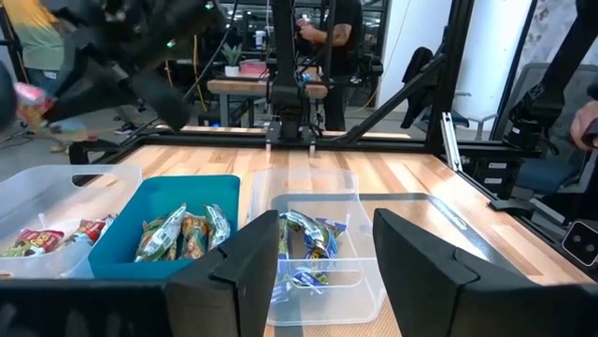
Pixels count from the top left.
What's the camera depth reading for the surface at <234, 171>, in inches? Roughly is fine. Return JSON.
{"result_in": 24}
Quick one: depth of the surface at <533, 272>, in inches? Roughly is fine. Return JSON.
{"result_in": 14}
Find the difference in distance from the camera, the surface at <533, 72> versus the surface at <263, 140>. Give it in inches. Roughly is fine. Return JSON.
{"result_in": 26}
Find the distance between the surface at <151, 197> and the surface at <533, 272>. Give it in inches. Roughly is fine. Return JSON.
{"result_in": 19}
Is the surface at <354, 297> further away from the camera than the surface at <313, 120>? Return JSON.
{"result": false}
